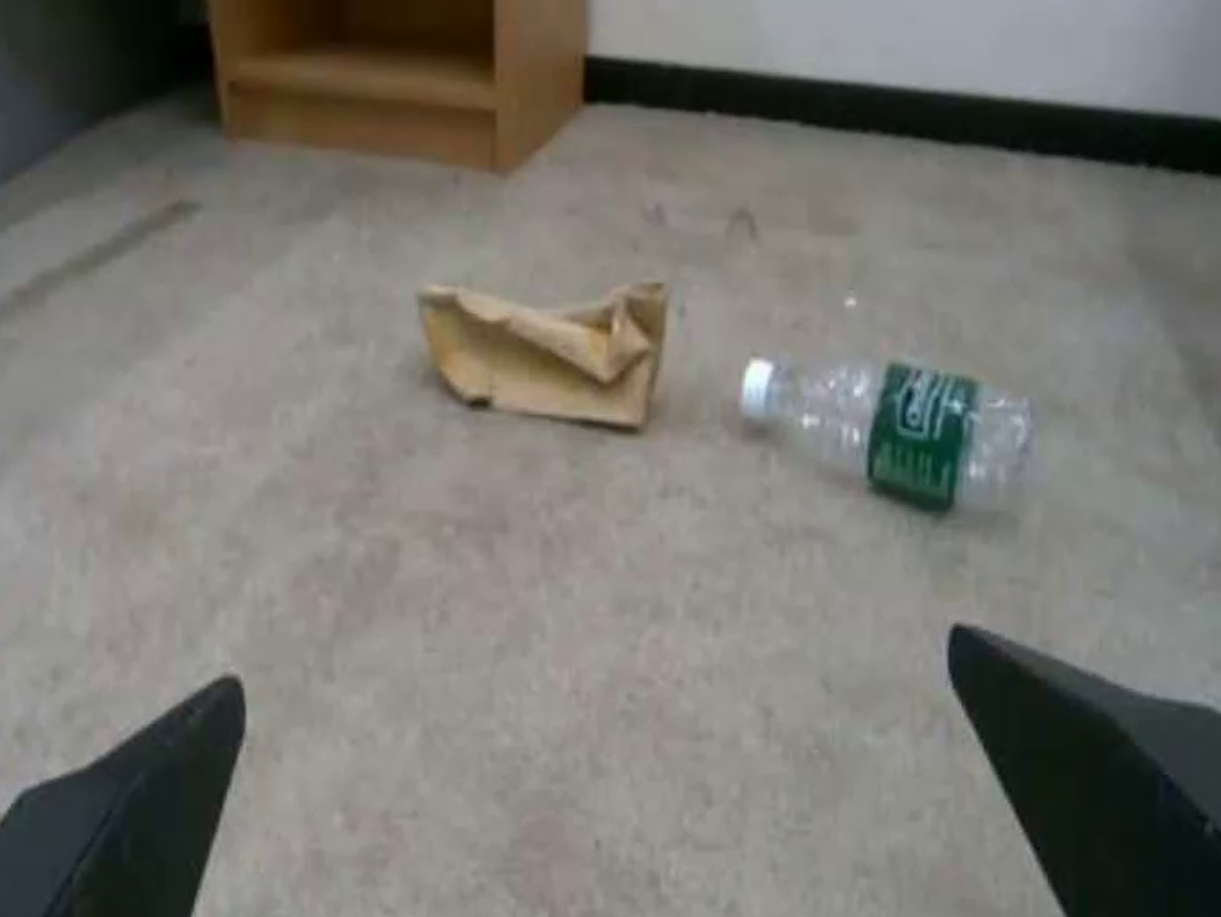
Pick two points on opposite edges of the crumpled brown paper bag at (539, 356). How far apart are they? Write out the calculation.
Actual size ≈ 16.9 cm
Opposite edges: (429, 356), (661, 356)
Apparent size = 661 − 429 = 232 px
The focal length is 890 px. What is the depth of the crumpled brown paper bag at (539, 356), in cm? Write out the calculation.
Depth = focal length × actual size ÷ apparent size = 890 × 16.9 ÷ 232 = 64.8 cm
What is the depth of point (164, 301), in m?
0.780
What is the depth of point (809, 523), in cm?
55.0
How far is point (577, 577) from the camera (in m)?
0.511
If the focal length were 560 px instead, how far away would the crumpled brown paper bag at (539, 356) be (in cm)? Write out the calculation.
Depth = focal length × actual size ÷ apparent size = 560 × 16.9 ÷ 232 = 40.8 cm
